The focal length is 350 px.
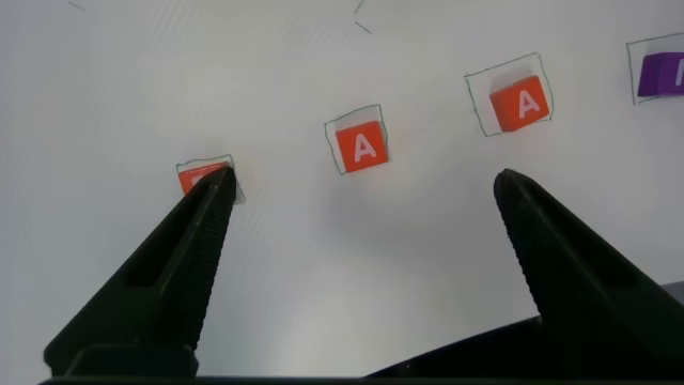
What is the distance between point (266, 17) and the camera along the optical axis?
229 millimetres

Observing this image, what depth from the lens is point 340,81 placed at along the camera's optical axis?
0.240 m

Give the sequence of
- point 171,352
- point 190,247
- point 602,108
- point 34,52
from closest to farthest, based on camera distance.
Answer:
point 171,352
point 190,247
point 34,52
point 602,108

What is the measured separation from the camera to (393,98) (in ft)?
0.803

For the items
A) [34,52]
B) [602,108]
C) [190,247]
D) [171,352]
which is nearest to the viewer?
[171,352]

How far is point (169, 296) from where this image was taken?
7.5 cm

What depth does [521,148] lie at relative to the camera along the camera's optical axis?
0.258 m

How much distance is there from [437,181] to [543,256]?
16.8 centimetres

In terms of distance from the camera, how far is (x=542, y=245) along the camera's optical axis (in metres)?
0.093

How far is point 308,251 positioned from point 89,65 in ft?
0.642

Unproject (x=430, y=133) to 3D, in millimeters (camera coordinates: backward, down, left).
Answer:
(-251, -42, -69)

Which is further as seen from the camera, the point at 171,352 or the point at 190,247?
the point at 190,247

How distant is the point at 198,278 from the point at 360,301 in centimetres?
19.8

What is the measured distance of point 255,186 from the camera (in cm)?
24.9

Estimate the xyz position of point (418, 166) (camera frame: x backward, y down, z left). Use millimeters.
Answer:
(-255, -18, -61)

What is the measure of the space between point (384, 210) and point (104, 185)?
201mm

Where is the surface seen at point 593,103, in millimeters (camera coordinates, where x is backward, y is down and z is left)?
(-255, -66, -193)

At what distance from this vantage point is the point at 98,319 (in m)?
0.067

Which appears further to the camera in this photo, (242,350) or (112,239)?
(242,350)

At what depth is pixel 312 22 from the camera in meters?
0.231

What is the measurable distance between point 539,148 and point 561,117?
2.8 centimetres

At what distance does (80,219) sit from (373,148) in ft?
0.703
